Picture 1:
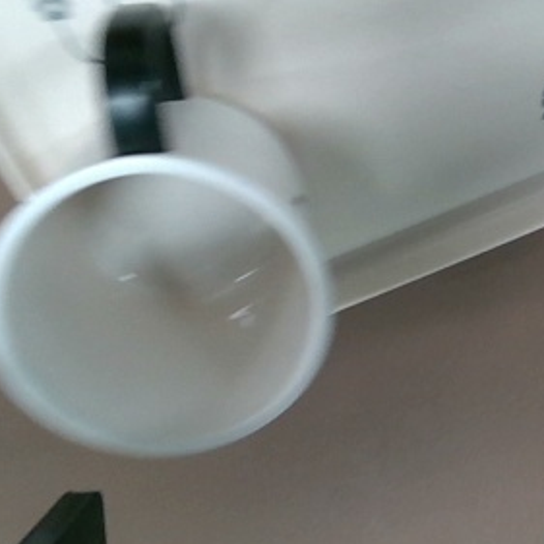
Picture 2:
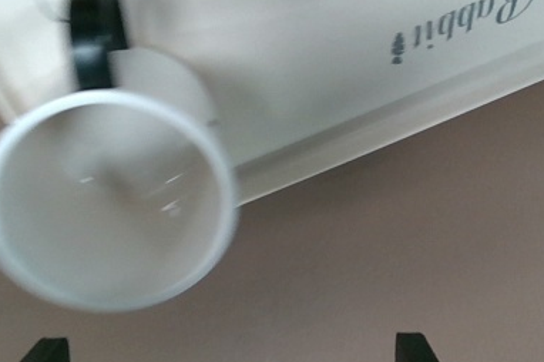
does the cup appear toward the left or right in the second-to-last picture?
left

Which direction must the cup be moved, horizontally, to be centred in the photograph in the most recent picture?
right

